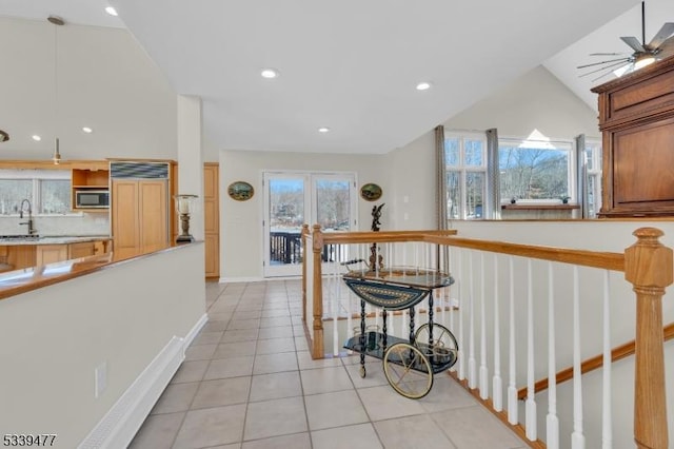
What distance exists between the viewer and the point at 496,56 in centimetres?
235

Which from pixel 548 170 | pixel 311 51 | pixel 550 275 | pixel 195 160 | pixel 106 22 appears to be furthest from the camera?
pixel 548 170

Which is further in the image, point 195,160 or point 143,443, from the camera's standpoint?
point 195,160

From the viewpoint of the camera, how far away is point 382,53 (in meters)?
2.29

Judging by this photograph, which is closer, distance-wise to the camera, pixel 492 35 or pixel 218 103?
pixel 492 35

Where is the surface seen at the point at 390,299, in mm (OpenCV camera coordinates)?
(344, 487, 1931)

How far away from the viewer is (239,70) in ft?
8.29

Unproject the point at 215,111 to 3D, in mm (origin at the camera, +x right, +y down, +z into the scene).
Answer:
(-1412, -1314, 3467)

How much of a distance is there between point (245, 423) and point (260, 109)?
3.02 meters

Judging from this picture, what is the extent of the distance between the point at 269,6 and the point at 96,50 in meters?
4.71

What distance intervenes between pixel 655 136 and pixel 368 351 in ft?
9.27

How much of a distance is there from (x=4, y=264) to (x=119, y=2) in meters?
4.37

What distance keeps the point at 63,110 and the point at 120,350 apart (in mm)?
5485

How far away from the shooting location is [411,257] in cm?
443

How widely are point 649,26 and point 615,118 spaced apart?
11.8 ft

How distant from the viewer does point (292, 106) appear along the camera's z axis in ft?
11.1

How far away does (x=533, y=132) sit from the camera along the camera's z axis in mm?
6340

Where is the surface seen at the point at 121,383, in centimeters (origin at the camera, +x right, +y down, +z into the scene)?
(-112, 83, 156)

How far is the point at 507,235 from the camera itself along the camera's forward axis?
10.9 ft

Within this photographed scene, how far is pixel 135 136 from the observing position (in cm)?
532

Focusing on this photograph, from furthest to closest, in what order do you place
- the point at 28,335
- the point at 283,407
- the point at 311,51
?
1. the point at 311,51
2. the point at 283,407
3. the point at 28,335

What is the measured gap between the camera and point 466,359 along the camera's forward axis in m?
2.42

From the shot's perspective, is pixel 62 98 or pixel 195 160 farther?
pixel 62 98
